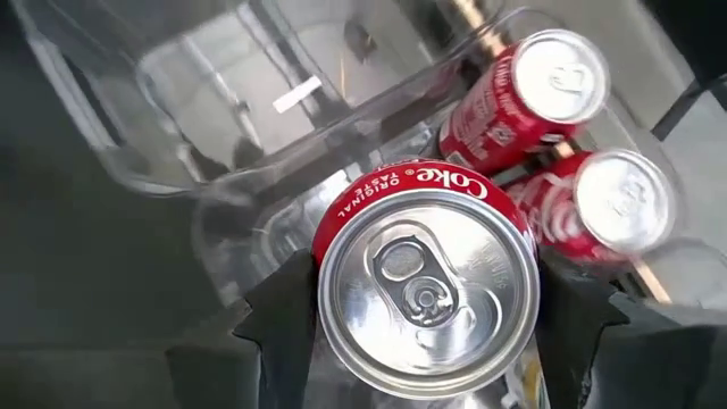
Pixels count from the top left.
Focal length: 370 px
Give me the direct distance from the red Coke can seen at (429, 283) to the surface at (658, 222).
My estimate is 17.0 cm.
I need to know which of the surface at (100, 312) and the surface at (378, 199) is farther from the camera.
The surface at (100, 312).
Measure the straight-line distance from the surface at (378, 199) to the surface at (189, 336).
That's roughly 5.1 cm.
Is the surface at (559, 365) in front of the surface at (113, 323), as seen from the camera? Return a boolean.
true
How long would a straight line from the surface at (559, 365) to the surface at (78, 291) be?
32.8 cm or so.
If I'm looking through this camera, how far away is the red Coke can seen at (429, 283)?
Around 9.2 cm.
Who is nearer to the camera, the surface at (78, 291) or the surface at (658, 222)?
Pretty sure it's the surface at (658, 222).
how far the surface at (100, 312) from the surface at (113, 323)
approx 1.2 cm
